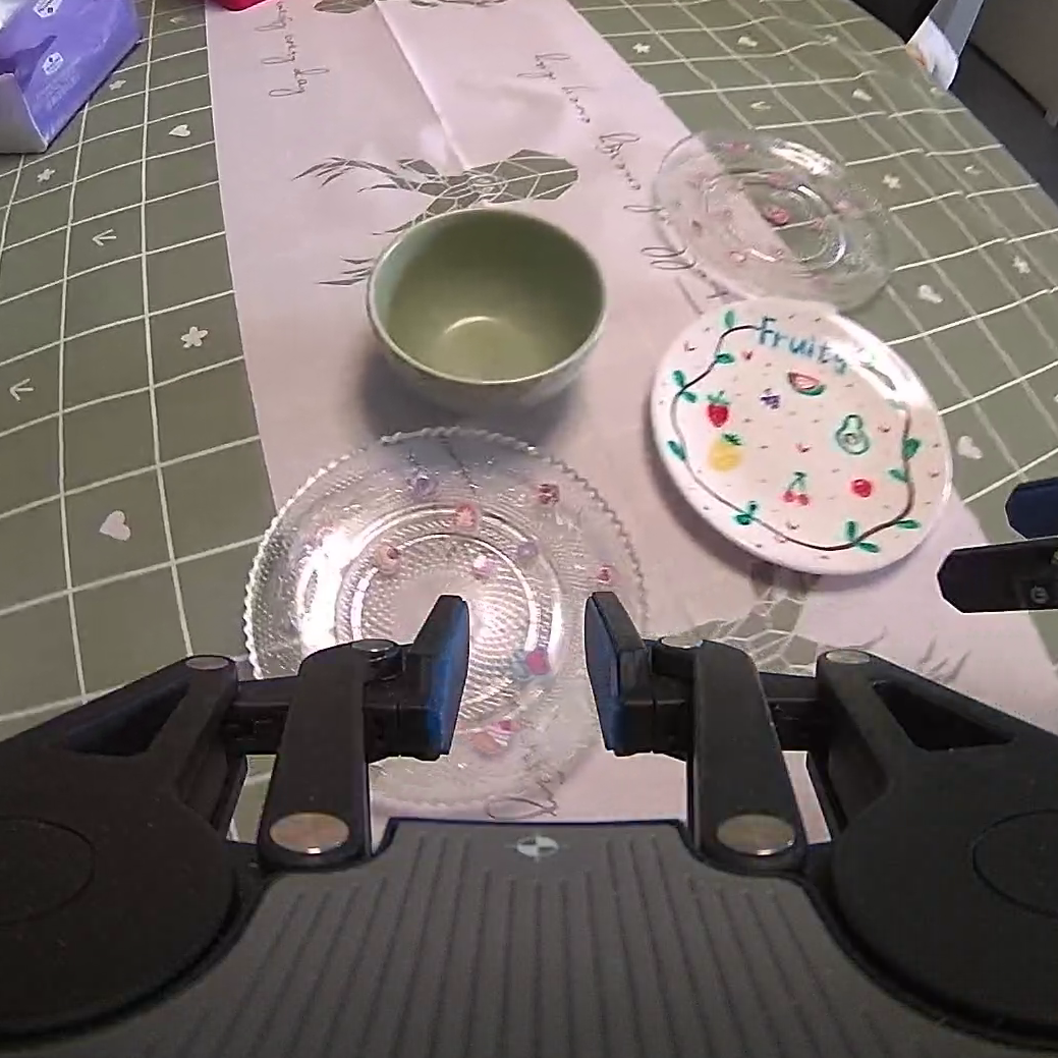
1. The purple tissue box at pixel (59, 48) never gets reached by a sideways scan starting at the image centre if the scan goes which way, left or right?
right
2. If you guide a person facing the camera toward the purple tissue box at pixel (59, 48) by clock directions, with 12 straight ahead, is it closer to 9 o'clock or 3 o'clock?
3 o'clock
